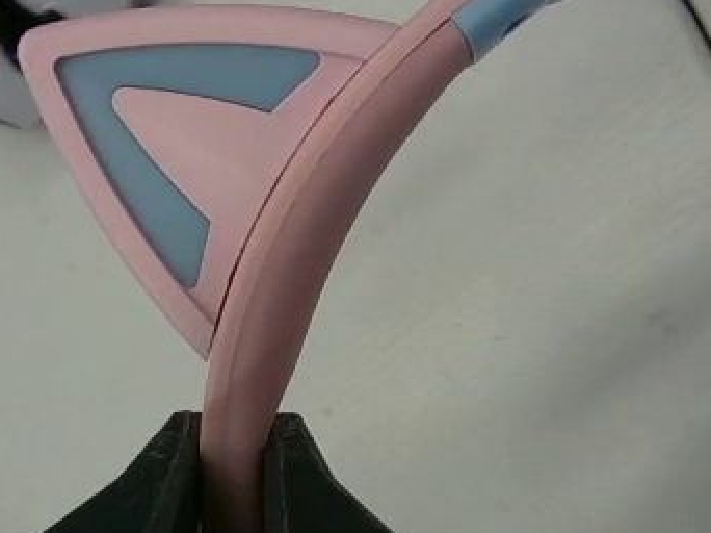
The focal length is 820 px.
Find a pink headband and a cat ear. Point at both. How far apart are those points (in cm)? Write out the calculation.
Pink headband: at (227, 136), depth ≈ 12.5 cm
Cat ear: at (175, 109), depth ≈ 12.6 cm
Gap across the image ≈ 0.9 cm
Depth gap = 12.6 − 12.5 = 0.1 cm
Distance = √(gap across the image² + depth gap²) = √(0.9² + 0.1²) = 0.9 cm
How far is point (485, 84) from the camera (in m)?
0.301
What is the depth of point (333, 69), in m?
0.123
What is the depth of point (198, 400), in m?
0.367
